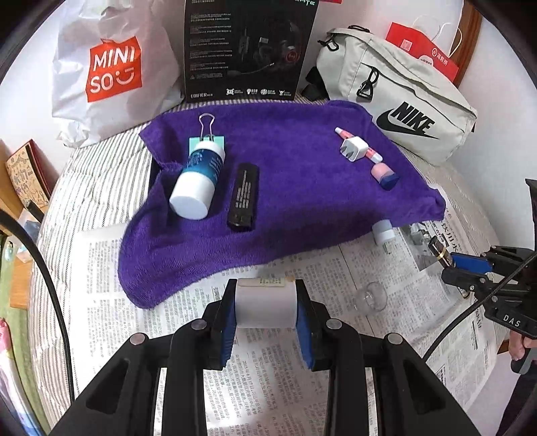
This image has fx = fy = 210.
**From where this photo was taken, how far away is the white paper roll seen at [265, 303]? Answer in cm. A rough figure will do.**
about 10 centimeters

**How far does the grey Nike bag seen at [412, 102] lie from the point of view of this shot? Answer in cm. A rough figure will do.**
about 25 centimeters

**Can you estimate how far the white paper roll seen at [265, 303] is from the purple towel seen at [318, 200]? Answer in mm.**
about 143 millimeters

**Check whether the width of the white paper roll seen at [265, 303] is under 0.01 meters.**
no

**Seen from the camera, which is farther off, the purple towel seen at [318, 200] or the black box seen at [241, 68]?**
the black box

